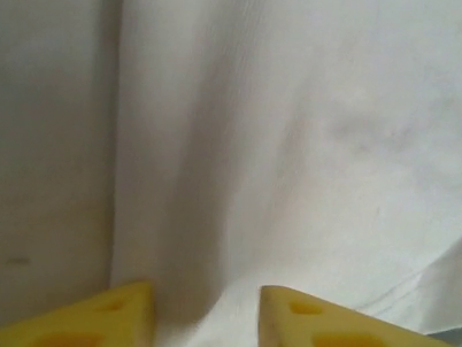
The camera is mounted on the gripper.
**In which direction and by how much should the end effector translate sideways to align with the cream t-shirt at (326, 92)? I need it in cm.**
Right by 2.6 cm

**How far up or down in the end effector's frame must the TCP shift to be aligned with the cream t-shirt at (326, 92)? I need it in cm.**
Up by 3.8 cm

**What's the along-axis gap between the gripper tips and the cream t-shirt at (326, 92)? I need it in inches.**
About 1.0 in

